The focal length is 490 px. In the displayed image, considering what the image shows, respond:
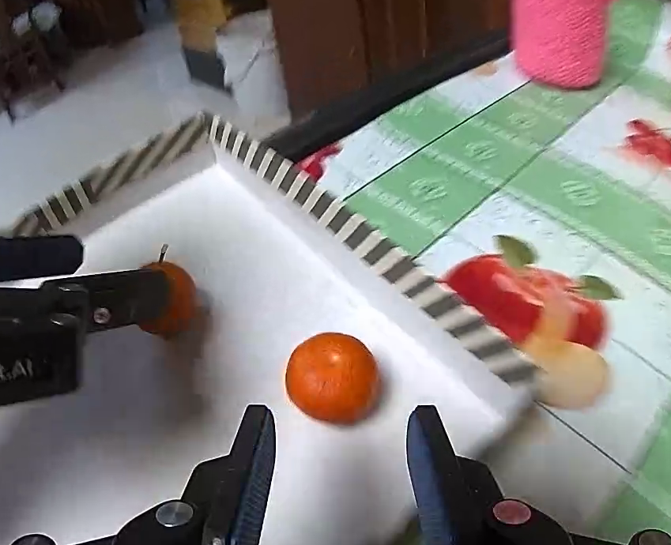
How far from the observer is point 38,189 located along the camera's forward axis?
5.869 feet

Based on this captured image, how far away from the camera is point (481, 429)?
16.6cm

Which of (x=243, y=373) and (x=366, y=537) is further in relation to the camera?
(x=243, y=373)

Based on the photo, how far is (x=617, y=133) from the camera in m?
0.291

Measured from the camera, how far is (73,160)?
6.219 feet

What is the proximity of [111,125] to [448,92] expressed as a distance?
7.001ft

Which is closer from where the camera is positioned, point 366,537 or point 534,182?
point 366,537

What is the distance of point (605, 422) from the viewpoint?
0.535 ft

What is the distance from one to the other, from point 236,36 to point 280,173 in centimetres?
170.2

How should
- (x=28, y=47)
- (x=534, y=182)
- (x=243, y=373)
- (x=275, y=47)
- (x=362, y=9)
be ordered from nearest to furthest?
(x=243, y=373) < (x=534, y=182) < (x=362, y=9) < (x=275, y=47) < (x=28, y=47)

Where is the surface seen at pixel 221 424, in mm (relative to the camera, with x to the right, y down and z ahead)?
(-43, 58, 176)

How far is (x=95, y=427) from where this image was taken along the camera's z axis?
177 mm

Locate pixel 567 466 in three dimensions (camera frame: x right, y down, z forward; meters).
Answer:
(0.086, 0.070, 0.155)

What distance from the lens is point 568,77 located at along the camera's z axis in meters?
0.326

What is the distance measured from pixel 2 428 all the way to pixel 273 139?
236 millimetres

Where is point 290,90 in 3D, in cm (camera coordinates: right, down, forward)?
(-16.2, -66.3, 168.2)

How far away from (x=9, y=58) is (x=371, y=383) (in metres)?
3.243

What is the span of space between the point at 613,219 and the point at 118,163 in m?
0.270

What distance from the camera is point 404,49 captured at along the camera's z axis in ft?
4.385

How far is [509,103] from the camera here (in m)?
0.327

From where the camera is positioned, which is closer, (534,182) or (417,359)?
(417,359)

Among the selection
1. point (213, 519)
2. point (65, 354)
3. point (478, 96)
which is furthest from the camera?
point (478, 96)

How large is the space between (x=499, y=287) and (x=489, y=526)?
157mm
